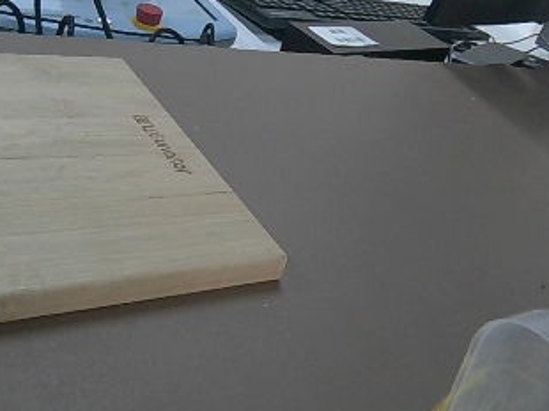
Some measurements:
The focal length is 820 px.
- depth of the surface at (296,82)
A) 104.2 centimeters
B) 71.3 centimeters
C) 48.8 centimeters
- B) 71.3 centimeters
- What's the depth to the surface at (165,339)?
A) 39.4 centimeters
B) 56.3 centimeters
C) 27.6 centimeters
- A) 39.4 centimeters
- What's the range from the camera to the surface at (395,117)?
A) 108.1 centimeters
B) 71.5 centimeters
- B) 71.5 centimeters
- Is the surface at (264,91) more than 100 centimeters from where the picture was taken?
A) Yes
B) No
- B) No
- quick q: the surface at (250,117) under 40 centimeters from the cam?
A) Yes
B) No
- B) No
